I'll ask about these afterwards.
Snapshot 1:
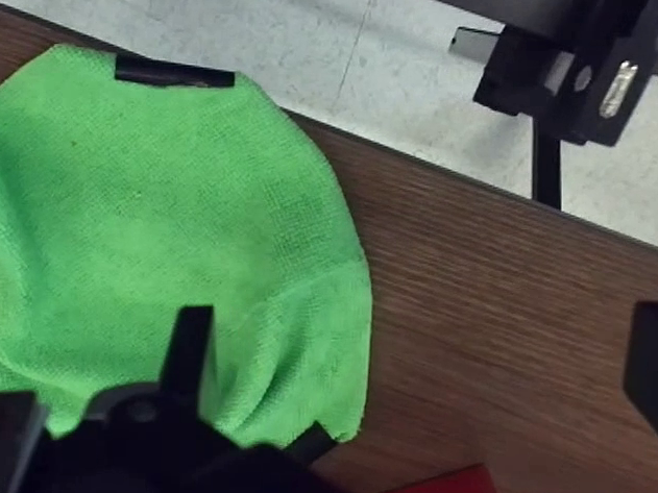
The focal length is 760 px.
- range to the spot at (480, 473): 39 cm
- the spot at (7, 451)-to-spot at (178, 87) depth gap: 21 cm
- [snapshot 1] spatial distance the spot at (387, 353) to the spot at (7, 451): 28 cm
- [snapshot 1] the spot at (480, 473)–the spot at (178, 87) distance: 24 cm
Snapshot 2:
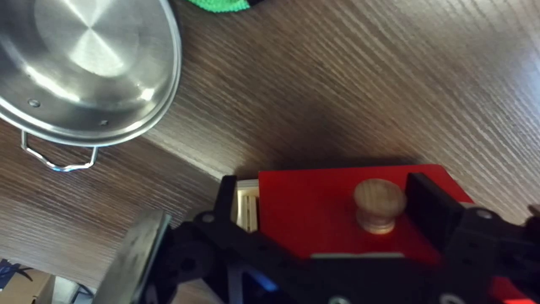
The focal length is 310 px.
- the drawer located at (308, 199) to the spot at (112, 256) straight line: 18 cm
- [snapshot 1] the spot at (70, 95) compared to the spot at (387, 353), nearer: the spot at (70, 95)
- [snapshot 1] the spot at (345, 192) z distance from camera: 34 cm
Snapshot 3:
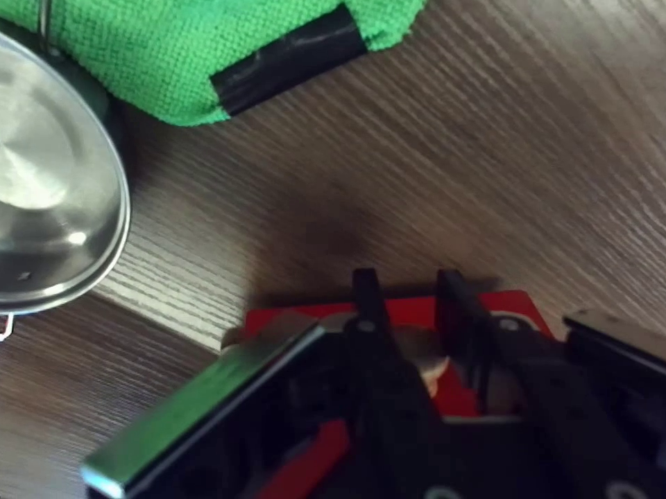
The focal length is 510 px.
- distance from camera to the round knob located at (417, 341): 16 cm
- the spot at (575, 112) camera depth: 18 cm
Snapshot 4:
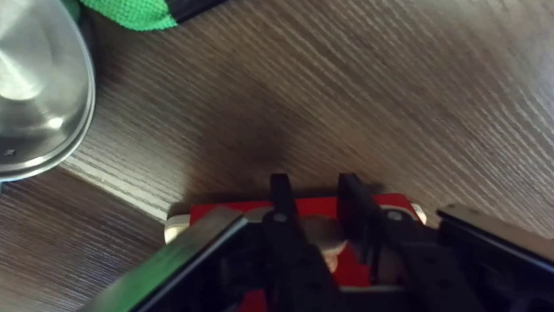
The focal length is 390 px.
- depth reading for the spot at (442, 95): 20 cm
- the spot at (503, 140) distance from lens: 22 cm
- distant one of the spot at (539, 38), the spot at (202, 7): the spot at (539, 38)
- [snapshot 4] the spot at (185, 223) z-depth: 20 cm
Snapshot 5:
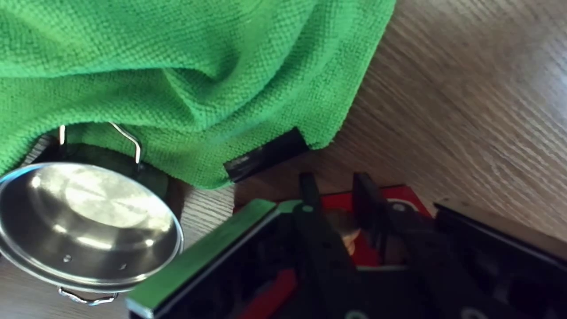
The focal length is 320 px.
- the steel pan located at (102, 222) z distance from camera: 21 cm
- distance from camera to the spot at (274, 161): 19 cm
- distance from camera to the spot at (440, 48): 16 cm
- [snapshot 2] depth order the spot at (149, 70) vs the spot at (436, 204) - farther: the spot at (149, 70)
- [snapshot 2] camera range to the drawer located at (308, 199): 16 cm
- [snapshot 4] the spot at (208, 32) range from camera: 17 cm
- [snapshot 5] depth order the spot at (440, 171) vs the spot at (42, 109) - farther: the spot at (440, 171)
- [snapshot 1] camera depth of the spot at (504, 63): 33 cm
